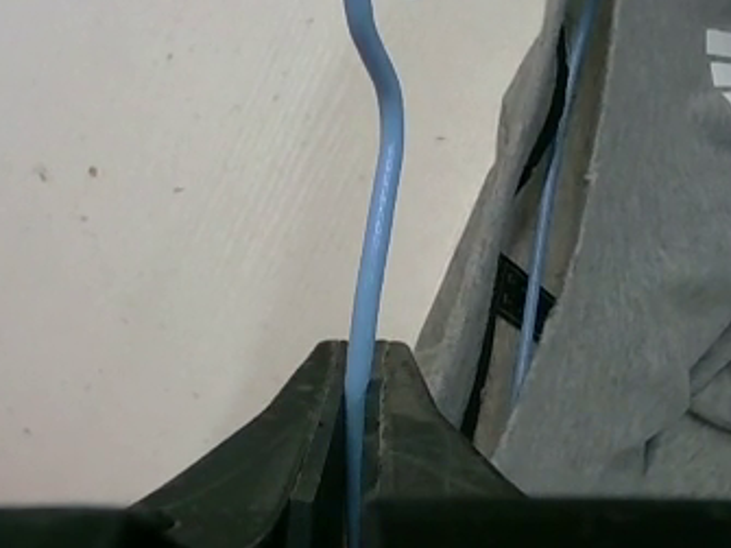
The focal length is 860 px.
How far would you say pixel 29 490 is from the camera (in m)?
0.39

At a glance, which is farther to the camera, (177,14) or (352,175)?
(177,14)

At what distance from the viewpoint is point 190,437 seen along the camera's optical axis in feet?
1.25

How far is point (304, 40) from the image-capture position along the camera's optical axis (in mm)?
421

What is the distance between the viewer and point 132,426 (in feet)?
1.27

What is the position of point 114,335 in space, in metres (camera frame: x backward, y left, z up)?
(-0.400, 0.116, -0.028)

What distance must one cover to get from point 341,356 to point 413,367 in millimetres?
12

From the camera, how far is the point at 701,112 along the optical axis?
0.31m

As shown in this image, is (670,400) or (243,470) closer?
(243,470)

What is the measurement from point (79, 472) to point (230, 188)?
14.6 centimetres

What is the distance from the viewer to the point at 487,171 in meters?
0.39

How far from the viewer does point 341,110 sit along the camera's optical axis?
0.41 m

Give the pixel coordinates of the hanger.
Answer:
[387, 147]

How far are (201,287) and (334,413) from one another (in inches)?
11.78

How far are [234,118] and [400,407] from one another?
1.076 feet

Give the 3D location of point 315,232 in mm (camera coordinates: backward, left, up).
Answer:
(-396, 23, 19)

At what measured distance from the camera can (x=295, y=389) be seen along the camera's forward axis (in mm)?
118

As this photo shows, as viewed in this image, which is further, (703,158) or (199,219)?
(199,219)
